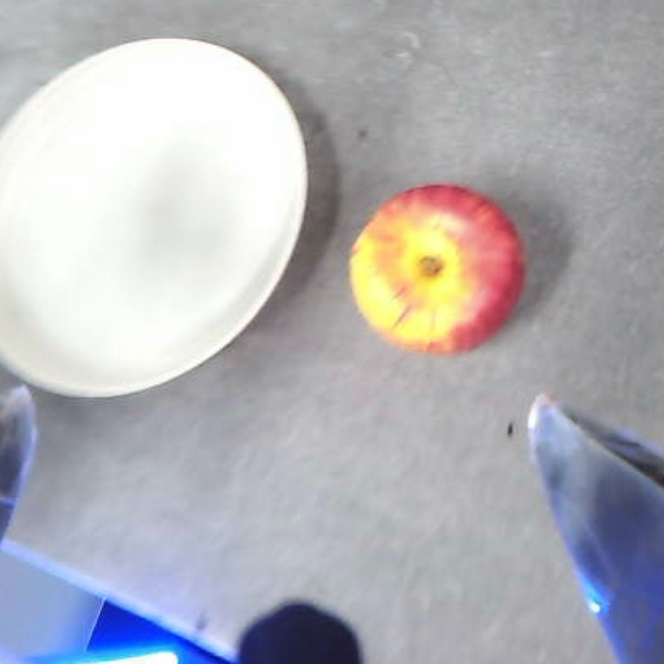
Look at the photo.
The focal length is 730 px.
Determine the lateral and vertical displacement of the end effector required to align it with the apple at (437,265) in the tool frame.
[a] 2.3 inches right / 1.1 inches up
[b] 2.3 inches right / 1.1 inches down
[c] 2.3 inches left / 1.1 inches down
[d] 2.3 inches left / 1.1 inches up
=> b
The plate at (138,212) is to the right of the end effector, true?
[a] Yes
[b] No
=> b
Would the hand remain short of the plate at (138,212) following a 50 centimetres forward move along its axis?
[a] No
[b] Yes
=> a
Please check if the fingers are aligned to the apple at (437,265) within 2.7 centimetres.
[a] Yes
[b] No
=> b
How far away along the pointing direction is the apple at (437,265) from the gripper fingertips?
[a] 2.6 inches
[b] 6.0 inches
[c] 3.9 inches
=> b
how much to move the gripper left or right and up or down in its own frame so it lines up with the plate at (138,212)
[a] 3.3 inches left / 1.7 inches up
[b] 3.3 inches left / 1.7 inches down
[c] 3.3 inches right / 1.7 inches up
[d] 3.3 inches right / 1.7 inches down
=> b
